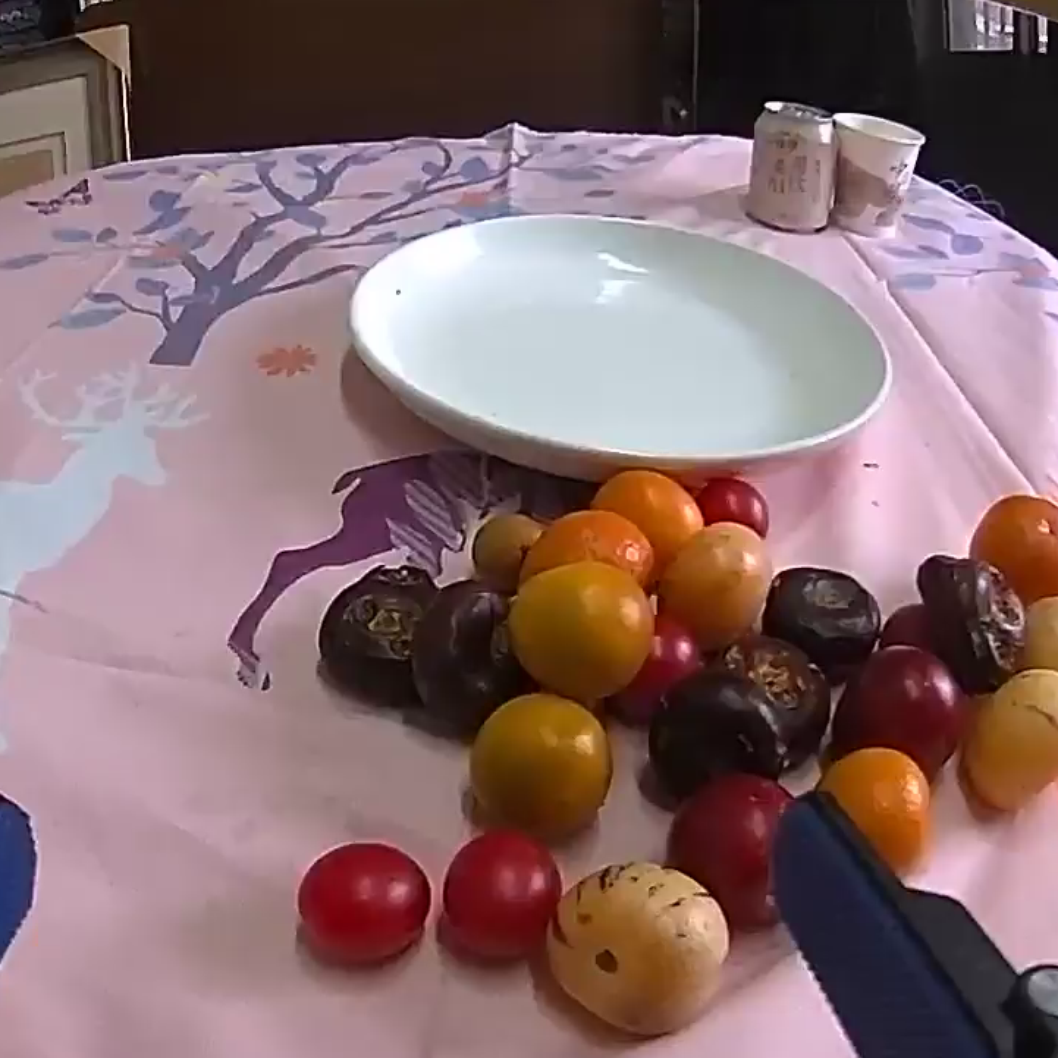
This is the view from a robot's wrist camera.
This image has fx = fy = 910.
direction to move the white oval plate at (564,342) to reach the small red tomato at (360,900), left or right: left
Looking at the image, the white oval plate at (564,342) is positioned relative to the small red tomato at (360,900) in this vertical direction: up.
Pushing the white oval plate at (564,342) to the small red tomato at (360,900) moves it, in depth from the camera, closer
